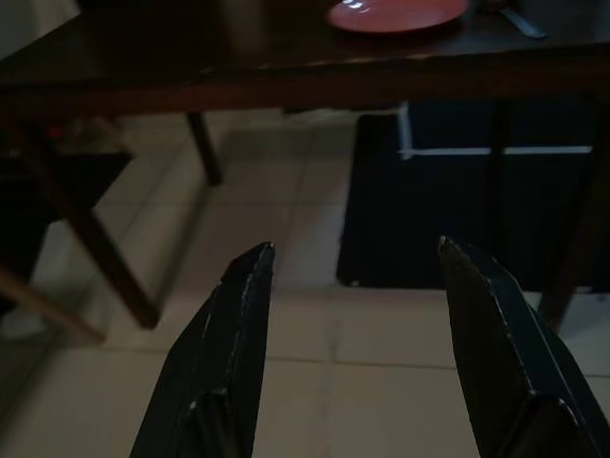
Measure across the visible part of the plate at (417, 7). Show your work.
Actual span ≈ 19.5 cm
Edges: (327, 17), (467, 3)
Span in pixels = √((467 − 327)² + (17 − 3)²) = 141 px
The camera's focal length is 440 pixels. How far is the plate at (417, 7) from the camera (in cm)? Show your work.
Distance from the camera = focal length × actual span / span in pixels = 440 × 19.5 / 141 = 60.9 cm
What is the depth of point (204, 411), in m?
0.07
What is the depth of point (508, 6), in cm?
61.0
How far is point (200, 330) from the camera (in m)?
0.08
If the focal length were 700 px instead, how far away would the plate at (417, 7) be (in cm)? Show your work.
Distance from the camera = focal length × actual span / span in pixels = 700 × 19.5 / 141 = 96.8 cm
